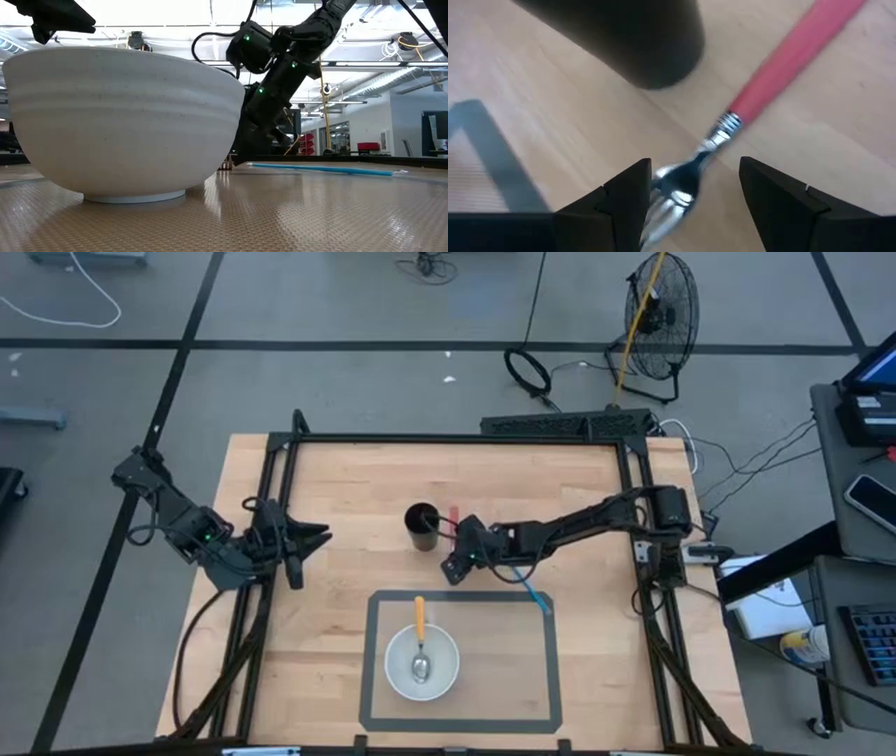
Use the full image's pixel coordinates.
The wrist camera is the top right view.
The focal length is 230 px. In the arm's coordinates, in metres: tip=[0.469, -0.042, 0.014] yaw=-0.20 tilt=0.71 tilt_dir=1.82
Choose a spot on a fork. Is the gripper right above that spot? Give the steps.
Fork: at (741, 111)
Spot straight below the gripper: (700, 168)
Gap right in the image ≈ 0.024 m
Gap up in the image ≈ 0.027 m
Image right, in the arm's axes = (cos(yaw), sin(yaw)) = (cos(-0.20), sin(-0.20)) = (0.980, -0.199)
Image up, in the arm's axes = (-sin(yaw), cos(yaw)) = (0.199, 0.980)
Move = gap right · image right + gap up · image up = 0.024 · (0.980, -0.199) + 0.027 · (0.199, 0.980) = (0.029, 0.022) m
Target = tip + move = (0.469, -0.042) + (0.029, 0.022) = (0.498, -0.020) m
Distance to move = √(0.029² + 0.022²) = 0.036 m
Lined up (within 0.02 m)? 0.036 ≥ 0.02, so no
